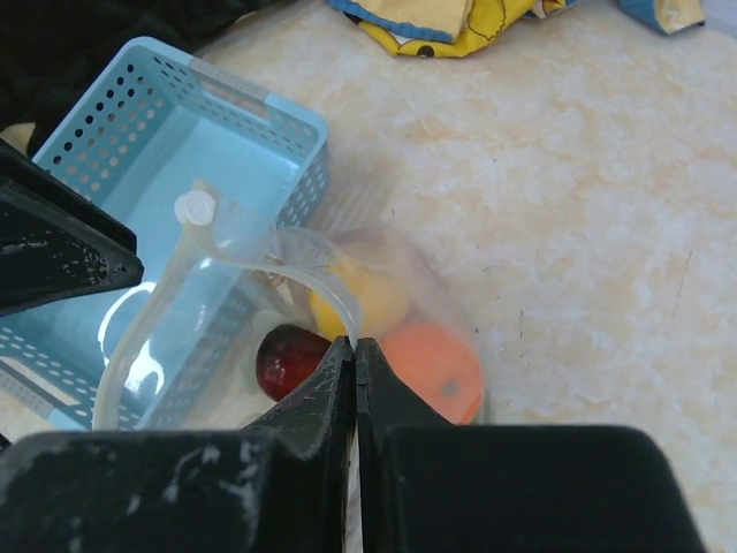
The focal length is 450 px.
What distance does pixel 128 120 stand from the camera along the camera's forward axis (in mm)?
426

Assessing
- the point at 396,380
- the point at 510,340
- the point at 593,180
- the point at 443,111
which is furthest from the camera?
the point at 443,111

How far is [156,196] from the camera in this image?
445 millimetres

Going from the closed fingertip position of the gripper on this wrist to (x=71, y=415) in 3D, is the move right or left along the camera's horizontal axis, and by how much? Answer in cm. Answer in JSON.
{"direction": "left", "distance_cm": 20.5}

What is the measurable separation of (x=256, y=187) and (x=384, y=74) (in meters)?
0.18

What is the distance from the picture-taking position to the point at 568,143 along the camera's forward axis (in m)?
0.43

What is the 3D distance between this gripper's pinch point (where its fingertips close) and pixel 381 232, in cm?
28.0

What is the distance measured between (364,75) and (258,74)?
11.3cm

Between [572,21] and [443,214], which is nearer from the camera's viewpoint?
[443,214]

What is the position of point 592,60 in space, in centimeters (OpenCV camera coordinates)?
(22.8, -22.4, 45.5)

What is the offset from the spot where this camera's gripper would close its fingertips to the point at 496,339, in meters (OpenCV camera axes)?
(0.115, 0.031, 0.240)

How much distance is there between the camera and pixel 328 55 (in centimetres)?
47.6

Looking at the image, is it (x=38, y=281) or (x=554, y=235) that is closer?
(x=38, y=281)

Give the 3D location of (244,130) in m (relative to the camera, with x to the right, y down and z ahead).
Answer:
(-0.121, -0.146, 0.440)

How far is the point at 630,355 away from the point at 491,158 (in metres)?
0.22

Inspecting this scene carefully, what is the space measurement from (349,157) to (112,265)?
0.31 metres

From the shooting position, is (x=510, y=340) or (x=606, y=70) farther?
(x=606, y=70)

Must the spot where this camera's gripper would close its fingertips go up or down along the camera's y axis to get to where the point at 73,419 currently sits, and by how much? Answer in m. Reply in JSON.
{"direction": "down", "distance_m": 0.077}

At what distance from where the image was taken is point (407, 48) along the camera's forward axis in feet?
1.49

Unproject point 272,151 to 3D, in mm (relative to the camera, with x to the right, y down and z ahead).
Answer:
(-95, -128, 446)

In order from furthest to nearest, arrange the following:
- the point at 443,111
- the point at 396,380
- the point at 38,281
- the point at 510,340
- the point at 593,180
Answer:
the point at 443,111 → the point at 593,180 → the point at 510,340 → the point at 38,281 → the point at 396,380

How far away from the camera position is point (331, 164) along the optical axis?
444mm

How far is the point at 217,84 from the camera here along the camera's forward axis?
1.266 feet

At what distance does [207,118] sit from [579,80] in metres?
0.38

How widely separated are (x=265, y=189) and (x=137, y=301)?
159 mm

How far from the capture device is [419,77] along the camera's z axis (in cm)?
46.2

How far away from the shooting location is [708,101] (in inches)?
17.13
